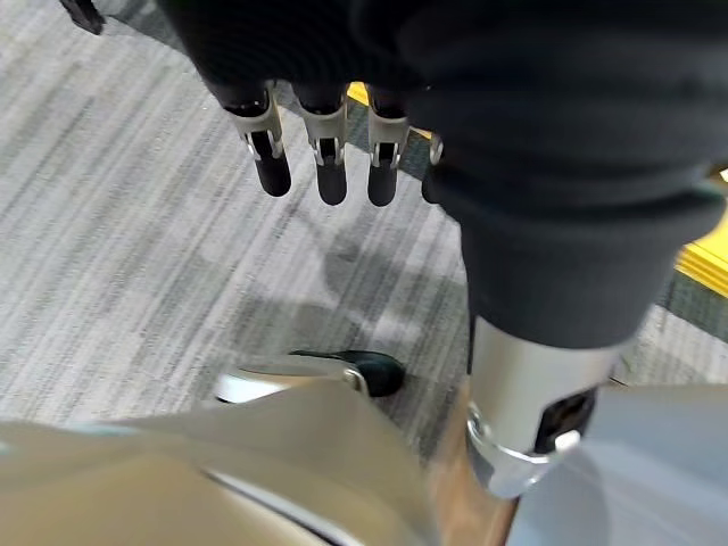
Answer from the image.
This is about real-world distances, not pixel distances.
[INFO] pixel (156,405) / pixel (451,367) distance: 17 in
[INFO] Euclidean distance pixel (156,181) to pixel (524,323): 25 in
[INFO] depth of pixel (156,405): 19 in
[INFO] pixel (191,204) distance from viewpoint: 22 in
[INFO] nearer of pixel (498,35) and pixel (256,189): Pixel (498,35)
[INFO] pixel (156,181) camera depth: 22 in
